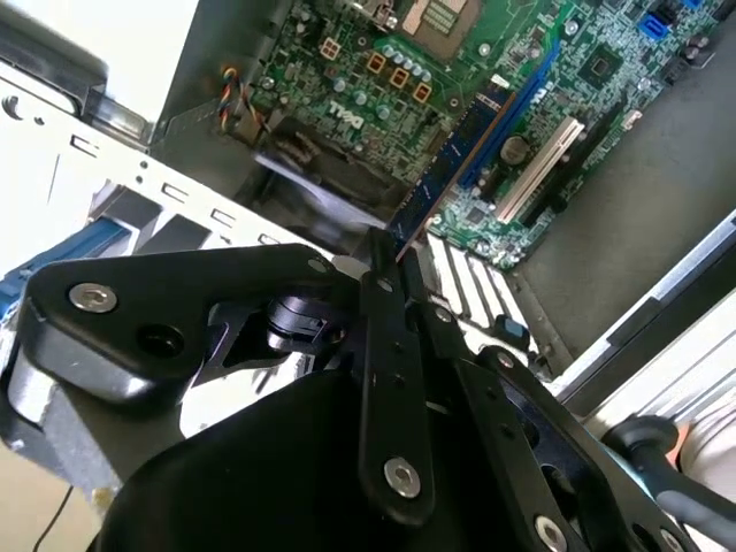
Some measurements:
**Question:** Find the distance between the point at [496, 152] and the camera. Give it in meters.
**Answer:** 0.335 meters

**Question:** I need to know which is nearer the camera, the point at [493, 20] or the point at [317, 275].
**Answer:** the point at [317, 275]

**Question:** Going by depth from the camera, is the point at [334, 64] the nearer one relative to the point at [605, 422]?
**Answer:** yes

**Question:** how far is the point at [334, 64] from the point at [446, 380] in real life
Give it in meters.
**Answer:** 0.271 meters

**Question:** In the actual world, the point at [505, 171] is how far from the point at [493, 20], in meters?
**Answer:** 0.102 meters

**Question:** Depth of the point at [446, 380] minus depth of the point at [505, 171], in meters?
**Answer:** -0.244 meters

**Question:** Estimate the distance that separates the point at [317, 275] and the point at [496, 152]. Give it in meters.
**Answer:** 0.262 meters

